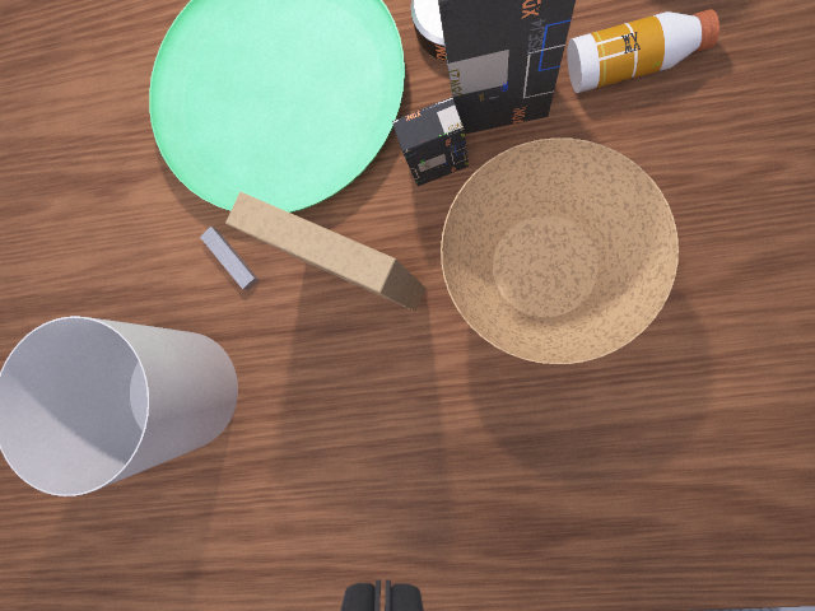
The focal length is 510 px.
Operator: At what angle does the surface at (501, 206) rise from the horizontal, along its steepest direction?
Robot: 58 degrees
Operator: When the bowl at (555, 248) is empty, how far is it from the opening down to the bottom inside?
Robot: 3.0 inches
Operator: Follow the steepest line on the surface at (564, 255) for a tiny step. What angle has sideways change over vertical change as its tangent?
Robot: 90 degrees
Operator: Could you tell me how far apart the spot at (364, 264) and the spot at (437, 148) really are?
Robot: 5.7 inches
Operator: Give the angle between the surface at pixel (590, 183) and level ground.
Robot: 62 degrees
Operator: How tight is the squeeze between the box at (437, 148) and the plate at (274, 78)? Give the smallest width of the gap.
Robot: 0.8 inches
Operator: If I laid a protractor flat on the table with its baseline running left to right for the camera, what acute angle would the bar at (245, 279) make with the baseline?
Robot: 48 degrees
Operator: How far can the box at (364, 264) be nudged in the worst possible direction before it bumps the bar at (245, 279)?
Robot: 2.0 inches
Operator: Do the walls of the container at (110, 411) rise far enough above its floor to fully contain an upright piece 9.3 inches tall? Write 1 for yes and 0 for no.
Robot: 0
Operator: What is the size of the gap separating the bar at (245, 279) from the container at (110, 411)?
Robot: 2.4 inches
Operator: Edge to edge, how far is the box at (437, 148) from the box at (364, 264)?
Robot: 3.4 inches
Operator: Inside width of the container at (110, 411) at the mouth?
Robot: 5.0 inches
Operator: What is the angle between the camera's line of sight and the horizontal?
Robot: 79 degrees
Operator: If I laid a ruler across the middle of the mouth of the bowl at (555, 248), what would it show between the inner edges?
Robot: 6.7 inches
